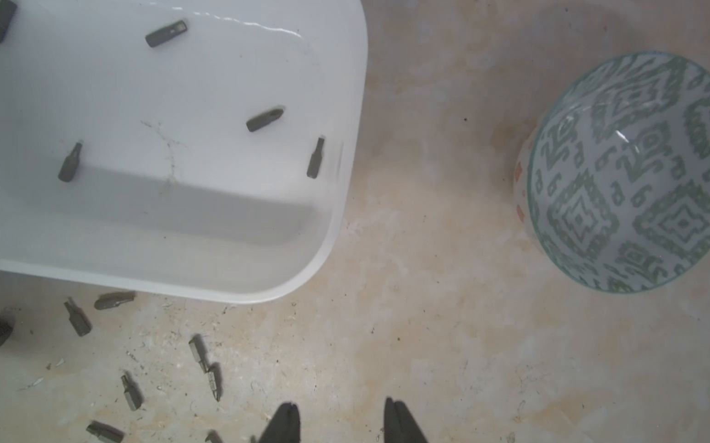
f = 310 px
From this vantage point, how far off is the spot at pixel <190, 109>? Roughly is fine. Reply in plain English.
Answer: About 0.20 m.
Which is nearest the camera out of the spot at pixel <546, 104> and the spot at pixel <282, 293>? Reply in plain English.
Answer: The spot at pixel <282, 293> sits closer.
Give me the range from the camera to the spot at pixel <580, 120>. Roughly is fine. Reply in plain English.
Answer: Depth: 0.20 m.
Please verify whether the lens is less than 0.09 m from the spot at pixel <32, 212>.
Answer: No.
Find the depth of the spot at pixel <281, 215>. Roughly is fine. Reply in plain English.
Answer: 0.21 m.
distance from camera to the spot at pixel <581, 248>? Roughly is fine. Reply in plain English.
Answer: Close to 0.21 m.
